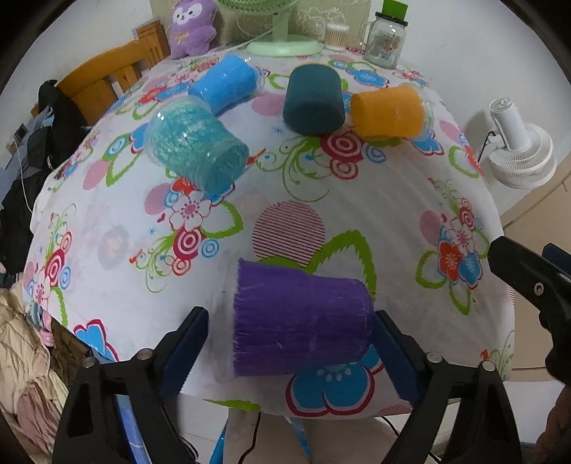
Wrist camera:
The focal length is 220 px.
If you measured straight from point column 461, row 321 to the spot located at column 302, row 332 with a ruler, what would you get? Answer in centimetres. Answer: 16.8
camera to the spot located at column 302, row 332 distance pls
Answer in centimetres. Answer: 8.9
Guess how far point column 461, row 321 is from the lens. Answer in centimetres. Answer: 14.7
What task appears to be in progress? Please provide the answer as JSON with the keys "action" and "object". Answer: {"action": "grasping", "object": "purple object"}
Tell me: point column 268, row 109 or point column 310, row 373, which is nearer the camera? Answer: point column 310, row 373
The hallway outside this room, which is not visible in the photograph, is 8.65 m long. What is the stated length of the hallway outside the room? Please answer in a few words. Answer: 8.65 m
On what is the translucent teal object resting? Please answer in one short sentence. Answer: The translucent teal object is resting on a table covered with a floral cloth.
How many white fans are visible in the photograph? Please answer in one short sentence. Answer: There is one white fan visible.
